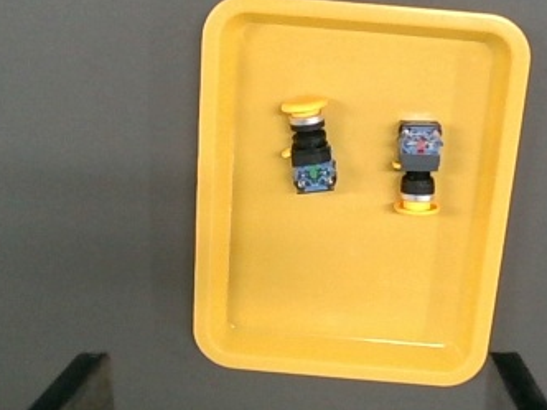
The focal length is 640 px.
The yellow tray is approximately 26 cm in width.
Looking through the camera, the yellow tray is about 59 cm away.
